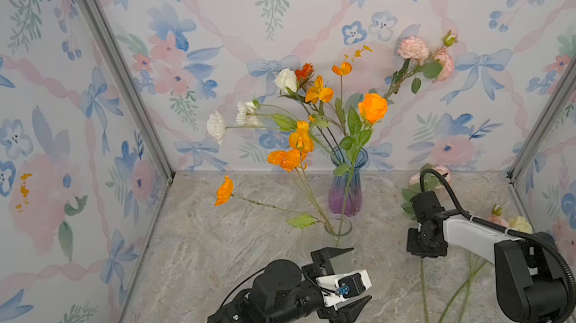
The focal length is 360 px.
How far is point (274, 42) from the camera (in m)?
0.93
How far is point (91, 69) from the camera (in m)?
0.87
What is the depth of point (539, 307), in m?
0.55
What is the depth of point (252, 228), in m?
1.10
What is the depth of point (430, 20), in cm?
88.8
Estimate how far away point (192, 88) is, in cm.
102.6
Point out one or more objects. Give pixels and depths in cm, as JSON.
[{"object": "orange rose flower stem", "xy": [373, 107], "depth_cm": 78.0}, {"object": "pink carnation flower spray", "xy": [436, 63], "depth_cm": 93.1}, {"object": "orange-red gerbera flower stem", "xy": [303, 75], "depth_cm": 87.7}, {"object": "orange ranunculus flower spray", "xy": [290, 160], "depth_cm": 71.7}, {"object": "blue purple glass vase", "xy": [345, 193], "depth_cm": 106.6}, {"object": "white lisianthus flower stem", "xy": [250, 113], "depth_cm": 81.4}]
